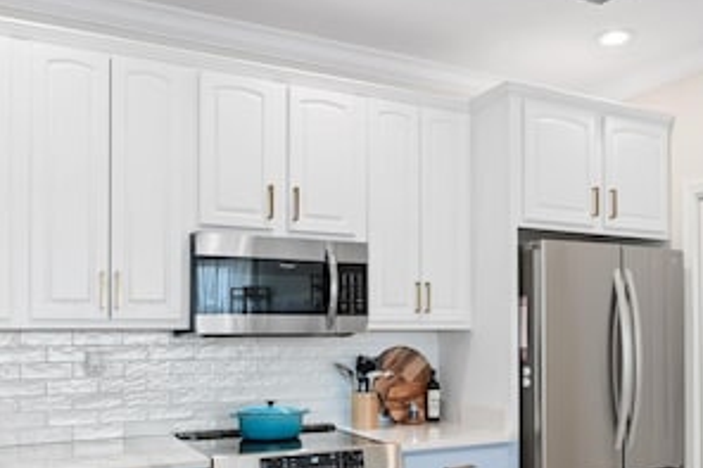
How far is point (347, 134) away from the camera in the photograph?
3.39 m

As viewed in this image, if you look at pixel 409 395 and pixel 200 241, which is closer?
pixel 200 241

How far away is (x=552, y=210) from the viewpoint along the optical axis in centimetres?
352

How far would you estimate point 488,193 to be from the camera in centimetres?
356

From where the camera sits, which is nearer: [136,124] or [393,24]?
[136,124]

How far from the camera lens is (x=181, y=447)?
2756mm

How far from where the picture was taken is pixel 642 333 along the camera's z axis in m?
3.40

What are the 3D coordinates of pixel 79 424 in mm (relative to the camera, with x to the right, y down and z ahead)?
(-1141, 801, 2975)

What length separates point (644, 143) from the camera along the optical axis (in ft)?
12.5

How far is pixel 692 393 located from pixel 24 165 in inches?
125

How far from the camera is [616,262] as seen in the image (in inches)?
134

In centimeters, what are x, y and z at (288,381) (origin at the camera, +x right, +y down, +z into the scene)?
(-30, 71, 342)

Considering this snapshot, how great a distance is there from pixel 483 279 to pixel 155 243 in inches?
60.8

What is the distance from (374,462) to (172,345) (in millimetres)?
1054

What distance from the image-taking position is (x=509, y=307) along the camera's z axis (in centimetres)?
333

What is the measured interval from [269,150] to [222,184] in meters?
0.26

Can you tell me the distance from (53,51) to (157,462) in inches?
62.2

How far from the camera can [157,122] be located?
2996 millimetres

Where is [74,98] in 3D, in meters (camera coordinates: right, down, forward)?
(-1.05, -0.50, 2.86)

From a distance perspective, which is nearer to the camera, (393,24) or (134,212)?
(134,212)

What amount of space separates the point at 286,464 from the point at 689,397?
84.5 inches
